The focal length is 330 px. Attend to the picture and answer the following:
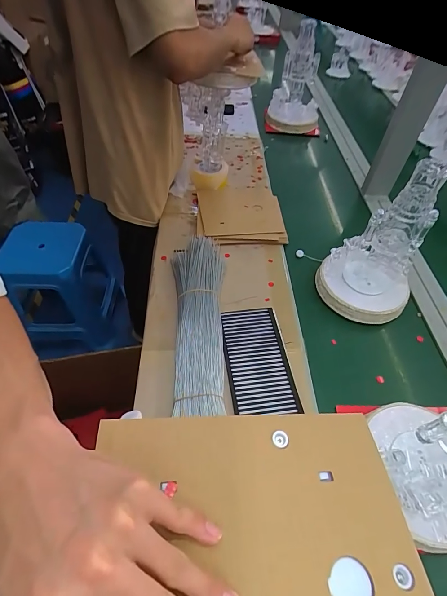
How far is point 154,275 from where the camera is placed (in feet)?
2.585

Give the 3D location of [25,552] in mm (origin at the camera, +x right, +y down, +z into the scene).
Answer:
(-94, 121, 156)

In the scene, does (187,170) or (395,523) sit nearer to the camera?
(395,523)

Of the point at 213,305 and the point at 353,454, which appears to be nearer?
the point at 353,454

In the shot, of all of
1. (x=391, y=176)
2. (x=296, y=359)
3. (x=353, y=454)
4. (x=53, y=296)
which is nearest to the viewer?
(x=353, y=454)

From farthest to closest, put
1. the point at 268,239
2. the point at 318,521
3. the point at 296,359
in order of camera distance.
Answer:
1. the point at 268,239
2. the point at 296,359
3. the point at 318,521

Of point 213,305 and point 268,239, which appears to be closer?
point 213,305

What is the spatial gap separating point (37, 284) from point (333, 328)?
1050mm

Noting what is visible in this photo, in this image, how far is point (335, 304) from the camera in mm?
743

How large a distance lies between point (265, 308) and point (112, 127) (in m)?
0.535

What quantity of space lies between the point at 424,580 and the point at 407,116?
97.9cm

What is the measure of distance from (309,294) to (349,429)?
567mm

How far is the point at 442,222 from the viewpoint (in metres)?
1.061

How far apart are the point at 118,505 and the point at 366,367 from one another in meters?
0.689

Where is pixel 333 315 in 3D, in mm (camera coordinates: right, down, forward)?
(264, 41, 785)

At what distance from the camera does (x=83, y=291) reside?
134.0 centimetres

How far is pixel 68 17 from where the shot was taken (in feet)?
2.072

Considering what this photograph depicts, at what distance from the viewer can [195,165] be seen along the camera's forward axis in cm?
97.0

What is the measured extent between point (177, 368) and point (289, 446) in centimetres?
38.6

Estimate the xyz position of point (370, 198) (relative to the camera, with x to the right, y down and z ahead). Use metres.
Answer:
(0.464, -0.315, 1.028)

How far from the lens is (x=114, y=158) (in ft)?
2.575

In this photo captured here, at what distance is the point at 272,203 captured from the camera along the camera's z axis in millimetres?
959

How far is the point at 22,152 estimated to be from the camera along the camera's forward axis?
92.62 inches
